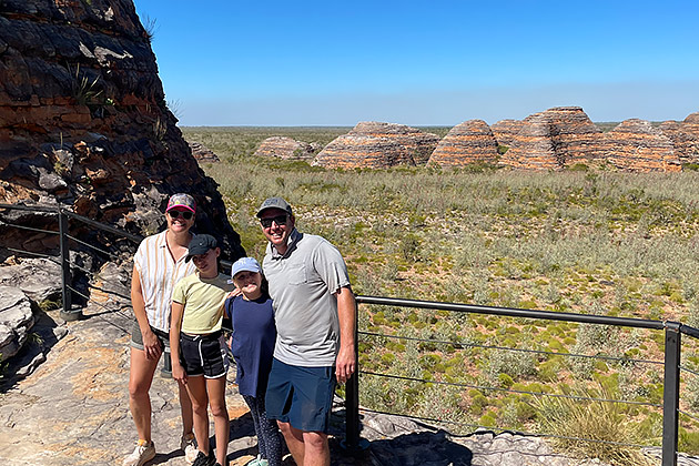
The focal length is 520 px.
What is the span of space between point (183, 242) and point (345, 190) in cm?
2206

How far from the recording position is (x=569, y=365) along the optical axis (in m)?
7.00

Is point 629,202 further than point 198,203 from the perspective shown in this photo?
Yes

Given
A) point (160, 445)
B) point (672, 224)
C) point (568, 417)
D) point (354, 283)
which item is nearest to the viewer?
point (160, 445)

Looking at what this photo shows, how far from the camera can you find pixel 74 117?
7059mm

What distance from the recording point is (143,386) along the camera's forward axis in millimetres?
3303

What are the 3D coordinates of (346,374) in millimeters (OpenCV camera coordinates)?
(-14, 714, 2641)

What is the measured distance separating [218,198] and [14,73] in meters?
3.90

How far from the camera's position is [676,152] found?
115 feet

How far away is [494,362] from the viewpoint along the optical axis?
6.95 m

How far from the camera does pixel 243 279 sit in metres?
2.78

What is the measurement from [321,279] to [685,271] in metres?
11.8

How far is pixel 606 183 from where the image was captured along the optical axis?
2594 centimetres

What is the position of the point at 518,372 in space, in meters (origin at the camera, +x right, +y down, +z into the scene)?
(2.20, 1.81, 6.80)

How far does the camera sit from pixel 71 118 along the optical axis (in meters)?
7.03

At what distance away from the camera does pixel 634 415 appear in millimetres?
5656

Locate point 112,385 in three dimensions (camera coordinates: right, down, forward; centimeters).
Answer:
(-200, 129, 441)

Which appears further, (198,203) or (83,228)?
(198,203)

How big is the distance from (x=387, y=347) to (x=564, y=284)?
5099 mm

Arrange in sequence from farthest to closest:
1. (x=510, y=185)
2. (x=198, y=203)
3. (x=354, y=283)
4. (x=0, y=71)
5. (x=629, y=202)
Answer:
(x=510, y=185), (x=629, y=202), (x=354, y=283), (x=198, y=203), (x=0, y=71)

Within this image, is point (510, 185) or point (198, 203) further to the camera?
point (510, 185)

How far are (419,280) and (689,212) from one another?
14065 millimetres

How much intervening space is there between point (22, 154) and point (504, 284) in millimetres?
8906
